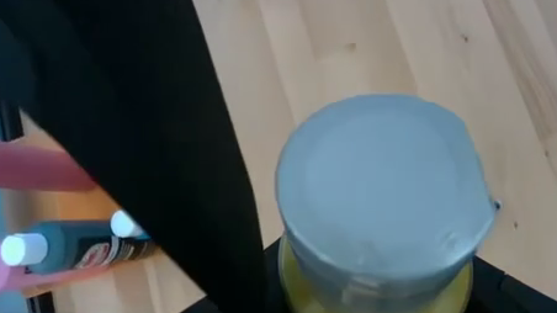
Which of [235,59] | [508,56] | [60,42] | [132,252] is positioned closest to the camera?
[60,42]

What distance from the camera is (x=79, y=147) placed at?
0.048 metres

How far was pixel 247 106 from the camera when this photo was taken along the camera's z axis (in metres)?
0.487

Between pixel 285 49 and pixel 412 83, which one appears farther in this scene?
pixel 285 49

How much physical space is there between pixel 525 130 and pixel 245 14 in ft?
1.139

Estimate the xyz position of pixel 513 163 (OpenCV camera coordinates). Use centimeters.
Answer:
(23.5, 0.6, 37.6)

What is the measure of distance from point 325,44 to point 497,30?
184 mm

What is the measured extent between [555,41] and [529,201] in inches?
6.49

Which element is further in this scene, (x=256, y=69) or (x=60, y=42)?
(x=256, y=69)

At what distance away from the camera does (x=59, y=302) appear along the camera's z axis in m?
0.543

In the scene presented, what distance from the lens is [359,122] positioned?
55mm

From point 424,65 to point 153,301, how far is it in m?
0.420

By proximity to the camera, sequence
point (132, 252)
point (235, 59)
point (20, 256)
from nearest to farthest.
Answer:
point (20, 256), point (132, 252), point (235, 59)

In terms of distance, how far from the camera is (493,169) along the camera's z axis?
381mm

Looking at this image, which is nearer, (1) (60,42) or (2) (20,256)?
(1) (60,42)

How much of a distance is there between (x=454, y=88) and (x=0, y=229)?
62.4 cm

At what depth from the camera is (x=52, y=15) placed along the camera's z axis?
4.1 centimetres

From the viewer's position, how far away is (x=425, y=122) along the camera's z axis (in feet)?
0.176

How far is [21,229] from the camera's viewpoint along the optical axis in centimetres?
57.8

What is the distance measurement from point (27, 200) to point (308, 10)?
1.503 feet

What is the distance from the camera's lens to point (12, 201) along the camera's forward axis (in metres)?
0.591

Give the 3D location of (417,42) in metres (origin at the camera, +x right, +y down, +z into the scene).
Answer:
(0.152, -0.124, 0.426)

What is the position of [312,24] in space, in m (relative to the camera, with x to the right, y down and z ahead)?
(0.041, -0.155, 0.472)
